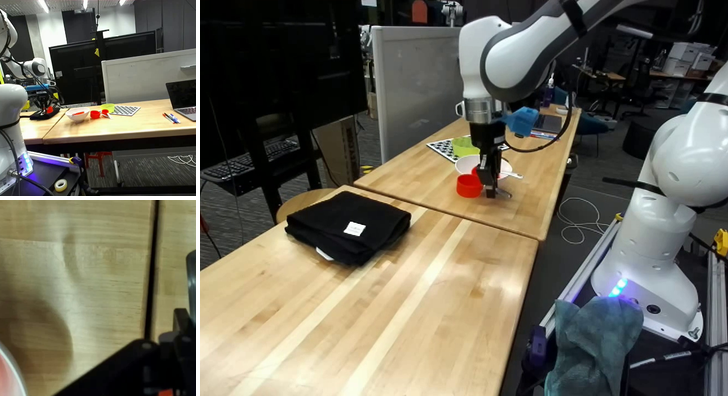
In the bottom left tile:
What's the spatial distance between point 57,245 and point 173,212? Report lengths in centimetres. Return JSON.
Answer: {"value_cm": 11.4}
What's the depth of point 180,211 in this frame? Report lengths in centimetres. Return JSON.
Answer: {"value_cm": 25.4}
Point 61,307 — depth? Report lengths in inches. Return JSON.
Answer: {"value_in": 11.2}
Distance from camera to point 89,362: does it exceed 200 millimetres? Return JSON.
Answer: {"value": true}
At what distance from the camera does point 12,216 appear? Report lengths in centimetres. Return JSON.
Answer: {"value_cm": 27.9}
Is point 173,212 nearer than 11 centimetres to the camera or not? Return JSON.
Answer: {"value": false}
